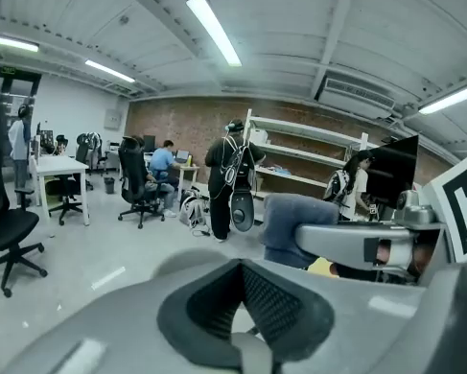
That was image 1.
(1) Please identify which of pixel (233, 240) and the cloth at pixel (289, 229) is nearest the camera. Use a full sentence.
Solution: The nearer to the camera, of pixel (233, 240) and the cloth at pixel (289, 229), is the cloth at pixel (289, 229).
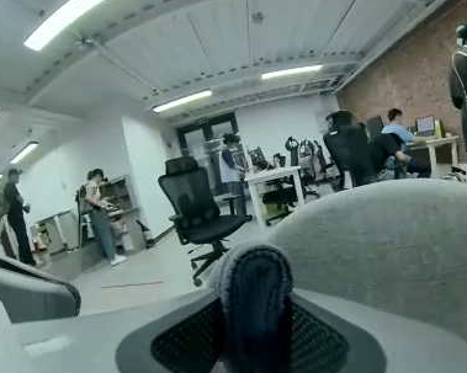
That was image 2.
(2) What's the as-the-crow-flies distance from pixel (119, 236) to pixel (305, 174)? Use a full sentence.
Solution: distance from pixel (119, 236) to pixel (305, 174) is roughly 334 centimetres
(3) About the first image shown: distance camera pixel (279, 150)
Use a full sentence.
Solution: The range from the camera to pixel (279, 150) is 242 centimetres.
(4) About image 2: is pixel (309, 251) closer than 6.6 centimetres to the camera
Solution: No
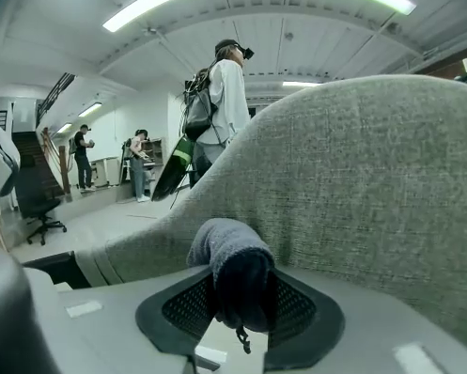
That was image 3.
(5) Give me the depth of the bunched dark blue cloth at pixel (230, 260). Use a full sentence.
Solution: The range from the camera to the bunched dark blue cloth at pixel (230, 260) is 7 centimetres.
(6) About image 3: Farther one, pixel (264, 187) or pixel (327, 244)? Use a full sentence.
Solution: Of pixel (264, 187) and pixel (327, 244), the camera is farther from pixel (264, 187).
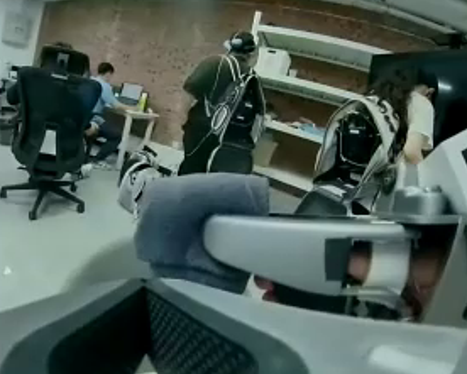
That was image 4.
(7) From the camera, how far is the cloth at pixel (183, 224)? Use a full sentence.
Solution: In this image, the depth of the cloth at pixel (183, 224) is roughly 15 centimetres.
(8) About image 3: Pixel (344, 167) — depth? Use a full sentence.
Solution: The range from the camera to pixel (344, 167) is 8 centimetres.
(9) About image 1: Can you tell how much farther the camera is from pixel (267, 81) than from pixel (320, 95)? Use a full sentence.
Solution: The depth of pixel (267, 81) minus the depth of pixel (320, 95) comes out to 49 centimetres.
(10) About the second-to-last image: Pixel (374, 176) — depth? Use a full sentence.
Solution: Pixel (374, 176) appears at a camera distance of 7 centimetres.
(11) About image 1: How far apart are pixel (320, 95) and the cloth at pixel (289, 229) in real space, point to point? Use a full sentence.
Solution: The distance from pixel (320, 95) to the cloth at pixel (289, 229) is 288 centimetres.
